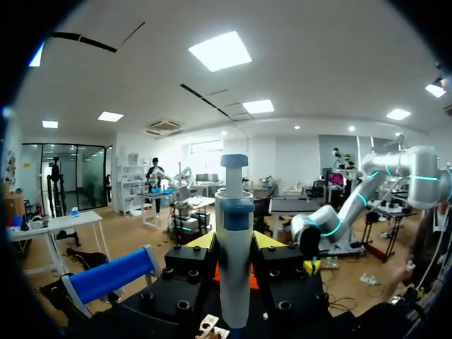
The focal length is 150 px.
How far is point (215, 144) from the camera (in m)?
5.875
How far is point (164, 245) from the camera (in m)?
2.194
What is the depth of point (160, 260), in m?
1.701
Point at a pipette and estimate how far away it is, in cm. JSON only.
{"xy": [233, 241], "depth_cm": 8.6}
